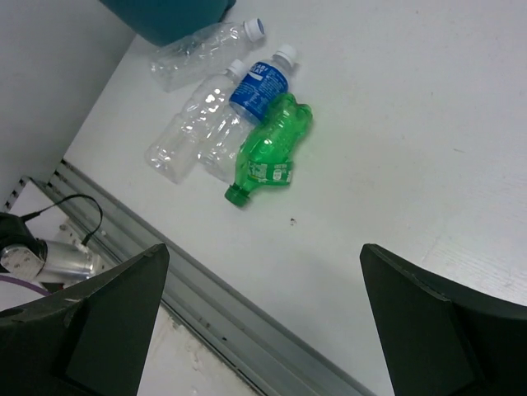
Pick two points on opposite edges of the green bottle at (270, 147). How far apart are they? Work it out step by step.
Physical size ≈ 13.1 cm
Edge pixels: (256, 188), (290, 94)
Size in the image = sqrt((290 - 256)^2 + (188 - 94)^2) = 100 px
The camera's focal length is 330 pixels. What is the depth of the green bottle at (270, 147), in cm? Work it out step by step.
Distance = focal length * physical size / size in the image = 330 * 13.1 / 100 = 43.2 cm
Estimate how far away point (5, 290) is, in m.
0.64
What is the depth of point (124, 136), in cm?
62.7
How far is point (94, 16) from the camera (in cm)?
74.7
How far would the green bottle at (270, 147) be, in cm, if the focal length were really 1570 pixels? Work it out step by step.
Distance = focal length * physical size / size in the image = 1570 * 13.1 / 100 = 205.7 cm
